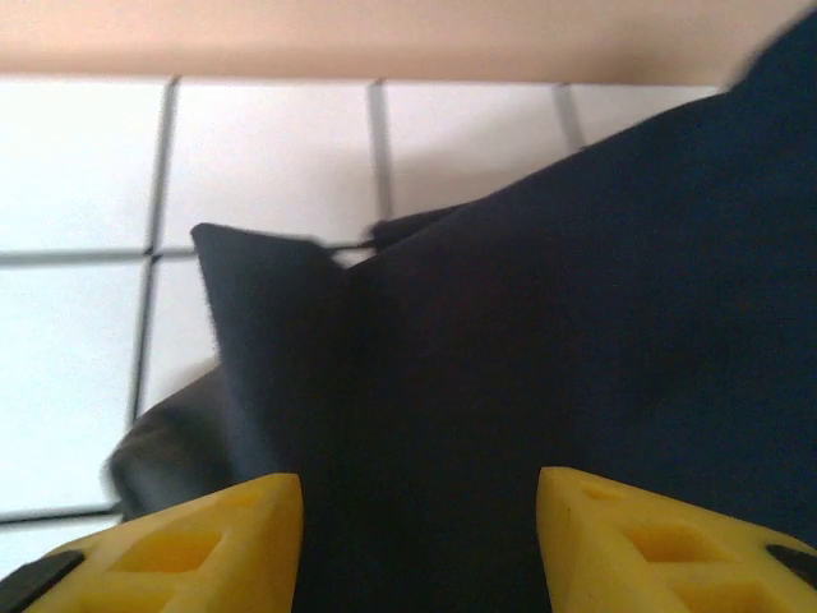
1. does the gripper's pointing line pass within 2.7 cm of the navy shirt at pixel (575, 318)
Nope.
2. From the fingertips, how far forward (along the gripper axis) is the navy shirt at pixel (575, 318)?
Estimated 73 mm.
